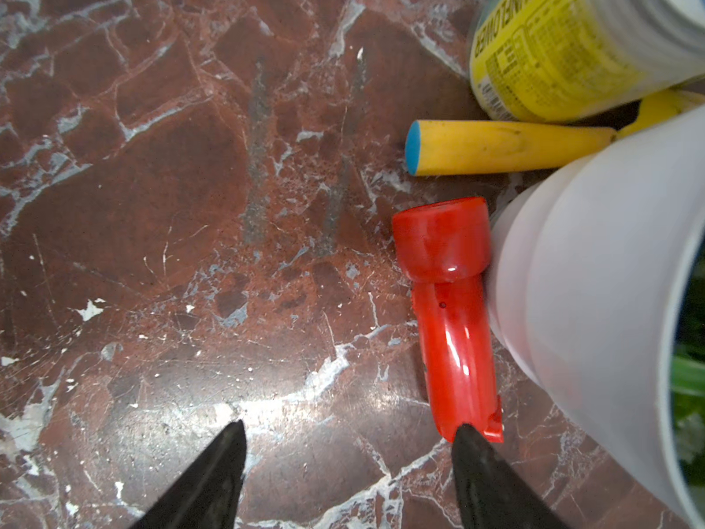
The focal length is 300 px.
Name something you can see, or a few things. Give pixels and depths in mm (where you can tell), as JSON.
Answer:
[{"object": "pot", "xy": [596, 298]}, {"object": "red torch", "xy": [450, 320], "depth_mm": 146}]

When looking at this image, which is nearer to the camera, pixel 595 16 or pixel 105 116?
pixel 595 16

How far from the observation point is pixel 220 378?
0.171m

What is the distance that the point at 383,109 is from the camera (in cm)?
16.7

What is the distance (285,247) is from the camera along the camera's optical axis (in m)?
0.168

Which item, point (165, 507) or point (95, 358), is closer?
point (165, 507)

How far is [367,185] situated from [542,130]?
91 millimetres

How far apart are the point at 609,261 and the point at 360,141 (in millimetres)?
124

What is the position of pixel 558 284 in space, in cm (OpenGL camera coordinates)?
(6.8, -0.6, -10.0)

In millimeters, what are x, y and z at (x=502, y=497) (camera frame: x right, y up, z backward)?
(33, -48, -65)

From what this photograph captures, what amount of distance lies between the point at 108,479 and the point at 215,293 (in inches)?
4.77

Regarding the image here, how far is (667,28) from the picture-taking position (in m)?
0.093

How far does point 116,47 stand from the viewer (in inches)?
5.82

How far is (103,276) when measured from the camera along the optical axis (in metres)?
0.158

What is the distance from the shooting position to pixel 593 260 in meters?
0.088

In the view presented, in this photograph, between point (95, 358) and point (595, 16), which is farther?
point (95, 358)

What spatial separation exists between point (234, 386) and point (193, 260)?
7.2 cm

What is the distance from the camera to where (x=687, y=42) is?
0.095 m
